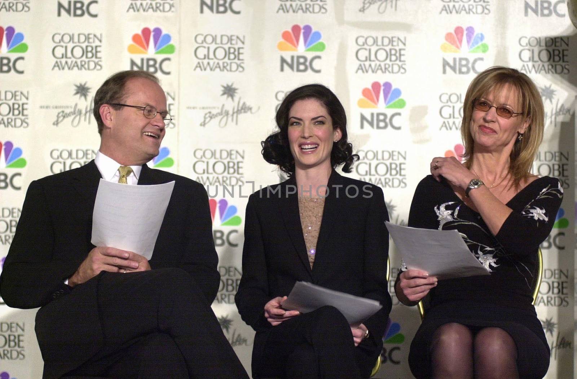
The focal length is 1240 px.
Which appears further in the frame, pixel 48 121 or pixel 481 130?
pixel 48 121

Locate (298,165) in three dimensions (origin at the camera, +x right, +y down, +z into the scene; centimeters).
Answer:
(5, -11, 558)

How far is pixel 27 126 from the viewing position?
755cm

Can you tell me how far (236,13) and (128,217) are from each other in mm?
3609

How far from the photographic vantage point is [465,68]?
7.52 m

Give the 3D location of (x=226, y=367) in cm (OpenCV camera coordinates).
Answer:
(-19, 55, 387)

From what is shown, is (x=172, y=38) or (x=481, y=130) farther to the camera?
(x=172, y=38)

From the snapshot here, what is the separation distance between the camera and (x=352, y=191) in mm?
5352

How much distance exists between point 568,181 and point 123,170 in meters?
3.16

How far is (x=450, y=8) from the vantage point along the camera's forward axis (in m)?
7.56

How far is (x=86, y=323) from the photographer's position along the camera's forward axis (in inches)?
163

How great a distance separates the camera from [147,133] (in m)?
5.47

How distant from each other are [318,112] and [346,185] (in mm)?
367

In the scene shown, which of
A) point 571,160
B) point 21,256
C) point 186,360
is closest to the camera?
point 186,360

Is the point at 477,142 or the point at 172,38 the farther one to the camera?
the point at 172,38

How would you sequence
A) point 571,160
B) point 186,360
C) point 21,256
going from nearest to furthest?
point 186,360 → point 21,256 → point 571,160

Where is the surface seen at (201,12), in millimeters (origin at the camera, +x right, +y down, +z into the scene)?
(-532, -1075, 7578)

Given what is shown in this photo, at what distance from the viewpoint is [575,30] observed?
7496mm

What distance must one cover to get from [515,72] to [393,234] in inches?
45.3

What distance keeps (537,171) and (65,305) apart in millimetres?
3853

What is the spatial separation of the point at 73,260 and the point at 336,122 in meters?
1.50

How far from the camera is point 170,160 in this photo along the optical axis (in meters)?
7.51

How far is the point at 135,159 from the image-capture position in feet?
18.0
